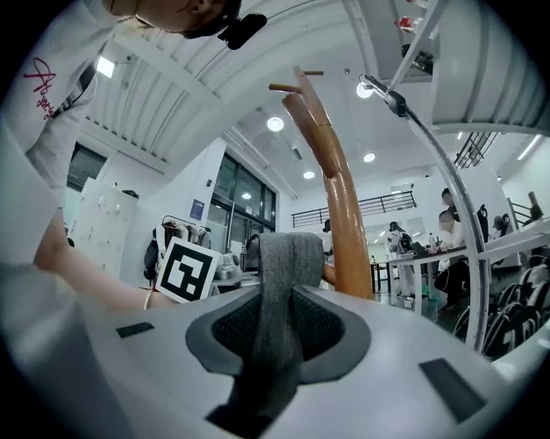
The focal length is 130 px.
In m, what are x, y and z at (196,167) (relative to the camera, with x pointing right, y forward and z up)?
(-1.929, 2.838, 1.264)

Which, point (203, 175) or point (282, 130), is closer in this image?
point (203, 175)

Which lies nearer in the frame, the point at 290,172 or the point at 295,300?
the point at 295,300

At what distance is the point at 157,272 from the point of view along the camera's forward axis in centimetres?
159.4

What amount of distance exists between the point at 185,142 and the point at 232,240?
2.896 m

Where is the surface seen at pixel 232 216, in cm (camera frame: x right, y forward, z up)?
(-131.4, 393.6, 8.0)

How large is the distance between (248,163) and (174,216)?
3.015m

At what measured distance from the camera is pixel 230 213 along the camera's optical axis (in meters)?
3.916

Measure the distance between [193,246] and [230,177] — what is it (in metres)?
4.385

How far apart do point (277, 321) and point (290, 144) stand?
4.856 m

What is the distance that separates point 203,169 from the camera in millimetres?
3006

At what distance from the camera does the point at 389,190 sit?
424.3 centimetres

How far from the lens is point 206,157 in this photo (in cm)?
307.7

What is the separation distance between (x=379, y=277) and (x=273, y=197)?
16.062ft

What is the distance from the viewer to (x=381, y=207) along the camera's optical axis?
4352 mm

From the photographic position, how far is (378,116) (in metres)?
2.850

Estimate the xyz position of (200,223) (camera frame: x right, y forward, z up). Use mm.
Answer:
(-1726, 2832, -82)

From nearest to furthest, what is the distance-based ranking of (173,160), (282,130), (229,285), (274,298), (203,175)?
(274,298) → (229,285) → (173,160) → (203,175) → (282,130)

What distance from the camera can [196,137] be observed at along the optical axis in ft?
4.947

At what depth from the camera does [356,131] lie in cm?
356.8

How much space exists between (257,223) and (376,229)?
4.663 m

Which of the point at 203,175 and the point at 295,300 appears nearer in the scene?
the point at 295,300

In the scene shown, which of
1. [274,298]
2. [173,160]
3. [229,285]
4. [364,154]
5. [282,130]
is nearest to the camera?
[274,298]
